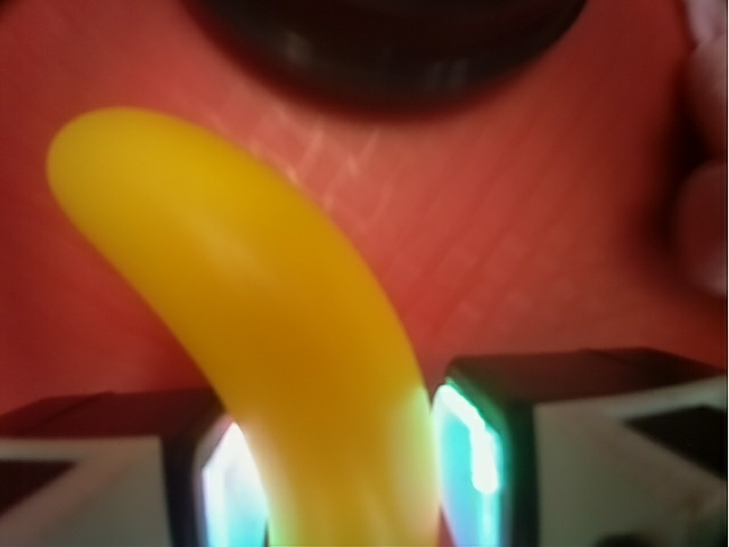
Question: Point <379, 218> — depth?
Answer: 3.0in

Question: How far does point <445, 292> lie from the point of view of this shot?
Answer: 3.2in

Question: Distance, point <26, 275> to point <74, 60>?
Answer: 1.6in

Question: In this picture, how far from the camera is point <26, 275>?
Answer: 2.7in

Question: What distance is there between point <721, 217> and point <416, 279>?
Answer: 2.4in

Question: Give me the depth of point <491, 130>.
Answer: 3.1in

